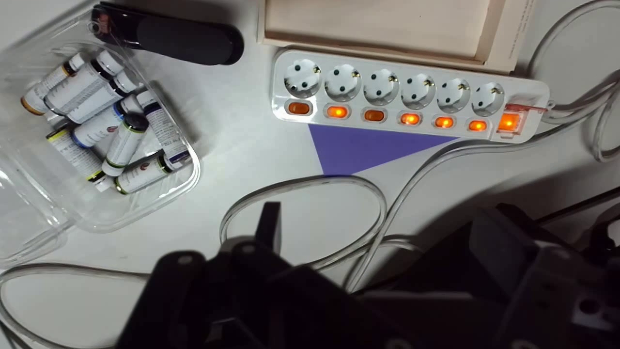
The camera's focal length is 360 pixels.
The wooden box at (377,19) appears at a camera distance of 15.1 in.
In camera coordinates, pixel (446,219) has a depth of 20.1 in.
The camera sees pixel (509,27) at a depth of 15.0 in.
A string stretched from the wooden box at (377,19) to the unlit end switch at (298,107) would measure 5.1 in.
